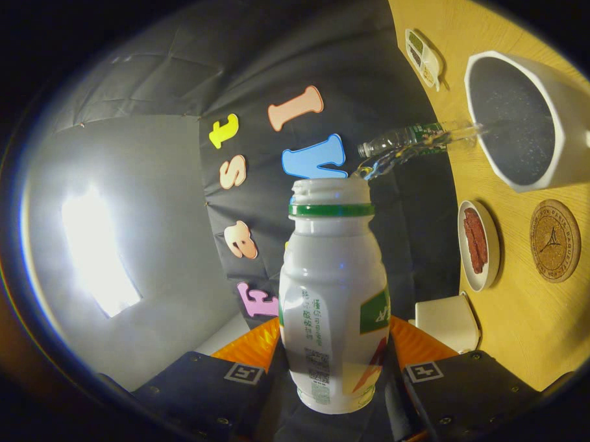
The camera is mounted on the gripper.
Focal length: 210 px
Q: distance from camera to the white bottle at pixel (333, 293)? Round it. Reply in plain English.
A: Roughly 7cm from the viewpoint.
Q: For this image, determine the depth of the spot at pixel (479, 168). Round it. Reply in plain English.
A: The spot at pixel (479, 168) sits about 22cm away.
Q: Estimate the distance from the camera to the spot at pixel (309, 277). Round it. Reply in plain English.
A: The spot at pixel (309, 277) sits about 8cm away.
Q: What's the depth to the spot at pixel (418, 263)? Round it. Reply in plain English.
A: Depth: 62cm.
